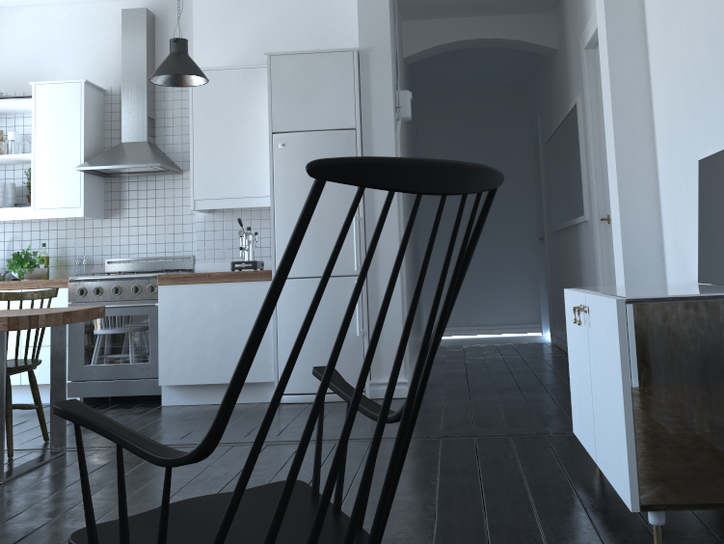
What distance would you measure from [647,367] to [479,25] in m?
3.31

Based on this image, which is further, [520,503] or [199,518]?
[520,503]

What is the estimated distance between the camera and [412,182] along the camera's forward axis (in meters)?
1.19

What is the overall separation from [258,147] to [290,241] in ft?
16.6

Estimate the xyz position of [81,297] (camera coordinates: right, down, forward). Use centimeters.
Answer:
(-196, 17, 612)

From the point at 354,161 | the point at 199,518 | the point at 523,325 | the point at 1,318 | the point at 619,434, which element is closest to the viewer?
the point at 354,161

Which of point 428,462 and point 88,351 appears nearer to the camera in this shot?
point 428,462

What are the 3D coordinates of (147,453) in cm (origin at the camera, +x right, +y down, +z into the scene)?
(-34, 28, 141)

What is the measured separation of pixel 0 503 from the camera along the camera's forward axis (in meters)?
3.55

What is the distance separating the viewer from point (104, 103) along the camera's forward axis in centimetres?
678

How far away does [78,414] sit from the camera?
1.53 m

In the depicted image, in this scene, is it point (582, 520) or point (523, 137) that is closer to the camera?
point (582, 520)

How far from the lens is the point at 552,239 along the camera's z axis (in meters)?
8.69

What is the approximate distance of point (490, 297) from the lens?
412 inches

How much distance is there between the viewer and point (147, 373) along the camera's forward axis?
607 cm

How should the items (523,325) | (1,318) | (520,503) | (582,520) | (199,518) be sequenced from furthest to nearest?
(523,325), (1,318), (520,503), (582,520), (199,518)

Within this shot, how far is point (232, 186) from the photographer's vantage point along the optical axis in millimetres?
6141

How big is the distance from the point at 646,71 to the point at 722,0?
1.19 m

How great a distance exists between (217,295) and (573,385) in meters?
2.90

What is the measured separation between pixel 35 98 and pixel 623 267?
181 inches

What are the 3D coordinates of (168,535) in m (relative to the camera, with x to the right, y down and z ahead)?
(-0.36, 0.48, 1.67)

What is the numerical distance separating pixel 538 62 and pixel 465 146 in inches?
70.4

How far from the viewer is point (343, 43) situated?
253 inches
